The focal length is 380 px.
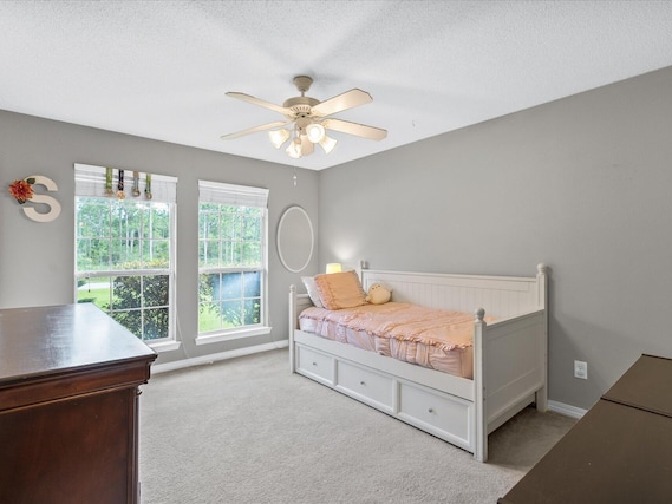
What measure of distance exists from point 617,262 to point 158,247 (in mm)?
3907

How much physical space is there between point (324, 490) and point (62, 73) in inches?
115

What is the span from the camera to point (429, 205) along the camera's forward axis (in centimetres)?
369

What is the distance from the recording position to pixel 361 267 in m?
4.38

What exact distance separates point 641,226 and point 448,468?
1.95 metres

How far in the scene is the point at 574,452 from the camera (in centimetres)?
93

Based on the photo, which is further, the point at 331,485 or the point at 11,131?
the point at 11,131

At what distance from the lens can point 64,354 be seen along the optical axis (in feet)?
3.52

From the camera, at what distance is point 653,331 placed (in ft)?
7.78

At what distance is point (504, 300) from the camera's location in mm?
3056

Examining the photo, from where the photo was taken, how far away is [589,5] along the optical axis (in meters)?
1.74

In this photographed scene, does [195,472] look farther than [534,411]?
No

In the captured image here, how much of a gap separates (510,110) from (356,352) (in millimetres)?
2269

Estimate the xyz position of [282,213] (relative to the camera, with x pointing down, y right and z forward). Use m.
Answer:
(-0.48, -0.66, 4.68)

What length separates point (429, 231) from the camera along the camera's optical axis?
3.69m

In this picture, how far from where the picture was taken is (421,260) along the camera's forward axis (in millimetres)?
3782

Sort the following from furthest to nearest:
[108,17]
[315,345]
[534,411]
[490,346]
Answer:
[315,345]
[534,411]
[490,346]
[108,17]

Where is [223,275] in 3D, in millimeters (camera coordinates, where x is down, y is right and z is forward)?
(269, -1274, 4276)

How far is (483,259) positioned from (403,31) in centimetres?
201

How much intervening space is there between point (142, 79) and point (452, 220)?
2.69 meters

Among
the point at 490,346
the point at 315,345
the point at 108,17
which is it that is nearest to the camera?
the point at 108,17

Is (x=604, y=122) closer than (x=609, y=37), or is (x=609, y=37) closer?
(x=609, y=37)

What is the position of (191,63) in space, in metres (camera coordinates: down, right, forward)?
(-1.11, -0.85, 2.22)
